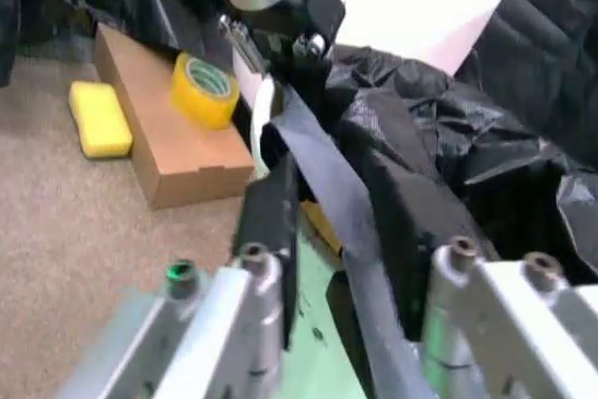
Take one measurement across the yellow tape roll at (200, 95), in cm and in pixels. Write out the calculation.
Physical span ≈ 9.9 cm
Edge pixels: (190, 117), (215, 67)
Apparent span = √((215 - 190)² + (117 - 67)²) = 56 px
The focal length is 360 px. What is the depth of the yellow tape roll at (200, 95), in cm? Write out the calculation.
Distance from the camera = focal length × physical span / apparent span = 360 × 9.9 / 56 = 63.6 cm
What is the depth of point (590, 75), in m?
0.39
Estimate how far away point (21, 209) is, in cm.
45.0
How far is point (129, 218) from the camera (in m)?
0.53
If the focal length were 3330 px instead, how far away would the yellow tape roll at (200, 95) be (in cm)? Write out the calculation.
Distance from the camera = focal length × physical span / apparent span = 3330 × 9.9 / 56 = 588.7 cm
